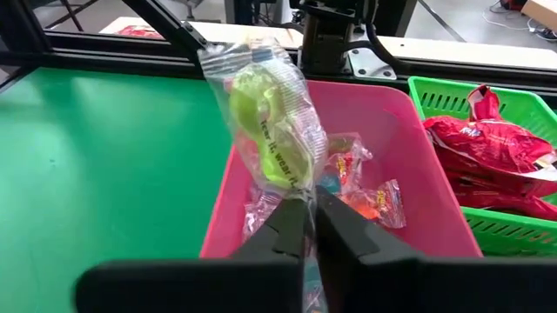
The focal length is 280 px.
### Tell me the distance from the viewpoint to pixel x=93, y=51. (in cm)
roughly 36.5 cm

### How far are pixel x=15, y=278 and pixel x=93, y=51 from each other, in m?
roughly 0.295 m

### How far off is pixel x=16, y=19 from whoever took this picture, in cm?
roughly 31.5 cm

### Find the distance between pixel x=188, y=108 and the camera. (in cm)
roughly 31.0 cm

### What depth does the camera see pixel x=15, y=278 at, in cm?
roughly 17.5 cm

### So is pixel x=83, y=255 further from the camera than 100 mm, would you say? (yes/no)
yes

